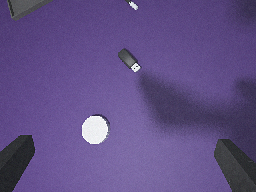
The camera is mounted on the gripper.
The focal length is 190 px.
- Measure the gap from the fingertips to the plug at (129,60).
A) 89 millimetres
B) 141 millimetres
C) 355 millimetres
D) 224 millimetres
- D
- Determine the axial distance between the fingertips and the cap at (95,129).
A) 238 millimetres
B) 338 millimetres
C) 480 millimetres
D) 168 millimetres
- D
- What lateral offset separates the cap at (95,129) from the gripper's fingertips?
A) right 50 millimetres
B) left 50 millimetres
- B
